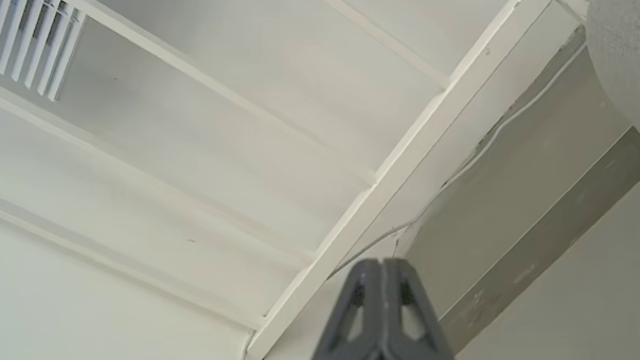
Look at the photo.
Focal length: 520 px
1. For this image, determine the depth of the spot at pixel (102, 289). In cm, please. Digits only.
96.8
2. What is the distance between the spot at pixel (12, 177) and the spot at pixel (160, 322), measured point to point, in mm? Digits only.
363
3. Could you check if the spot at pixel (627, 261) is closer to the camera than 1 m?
Yes
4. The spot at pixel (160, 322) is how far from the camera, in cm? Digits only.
99.0
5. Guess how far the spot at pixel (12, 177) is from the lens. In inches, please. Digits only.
37.5
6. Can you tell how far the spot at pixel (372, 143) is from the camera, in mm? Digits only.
1096
